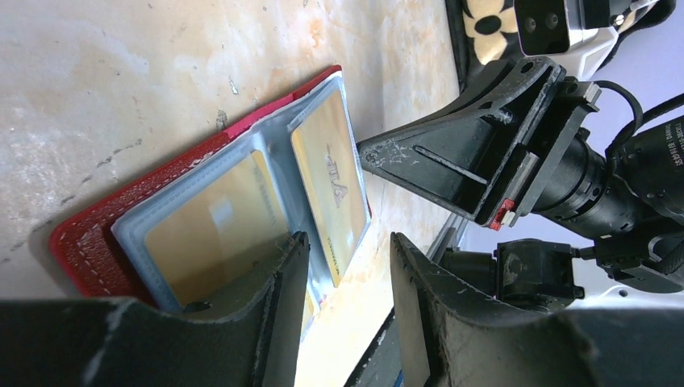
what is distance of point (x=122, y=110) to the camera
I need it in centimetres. 9.1 cm.
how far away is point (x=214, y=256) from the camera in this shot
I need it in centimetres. 11.1 cm.
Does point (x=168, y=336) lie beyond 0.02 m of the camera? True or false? True.
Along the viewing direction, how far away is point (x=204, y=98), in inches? 4.5 in.
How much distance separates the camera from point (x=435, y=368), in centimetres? 6.9 cm.
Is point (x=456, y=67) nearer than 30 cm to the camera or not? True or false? False.
